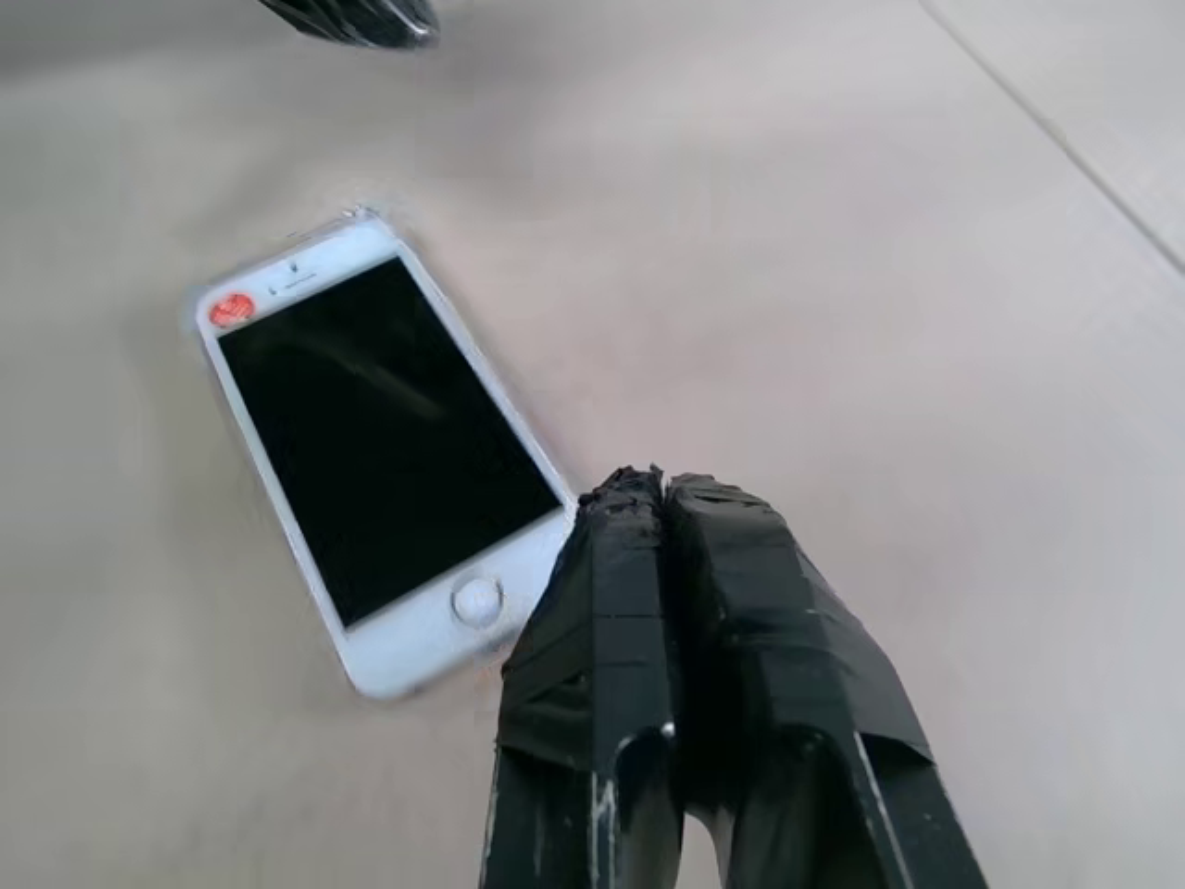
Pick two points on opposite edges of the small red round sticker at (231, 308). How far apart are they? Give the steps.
True span ≈ 1.2 cm
Endpoints: (209, 317), (252, 301)
Span in pixels = √((252 - 209)² + (317 - 301)²) = 46 px
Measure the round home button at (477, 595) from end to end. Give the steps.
True span ≈ 1.0 cm
Endpoints: (477, 578), (477, 628)
Span in pixels = 628 - 578 = 50 px
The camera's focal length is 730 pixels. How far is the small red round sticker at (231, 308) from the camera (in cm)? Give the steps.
Depth = focal length · true span / span in pixels = 730 · 1.2 / 46 = 19.0 cm
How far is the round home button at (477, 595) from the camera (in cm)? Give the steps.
Depth = focal length · true span / span in pixels = 730 · 1.0 / 50 = 14.6 cm
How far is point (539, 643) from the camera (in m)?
0.067
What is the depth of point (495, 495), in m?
0.164
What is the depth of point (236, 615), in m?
0.154
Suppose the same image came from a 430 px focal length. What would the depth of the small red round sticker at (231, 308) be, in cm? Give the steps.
Depth = focal length · true span / span in pixels = 430 · 1.2 / 46 = 11.2 cm
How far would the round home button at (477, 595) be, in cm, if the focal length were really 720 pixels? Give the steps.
Depth = focal length · true span / span in pixels = 720 · 1.0 / 50 = 14.4 cm
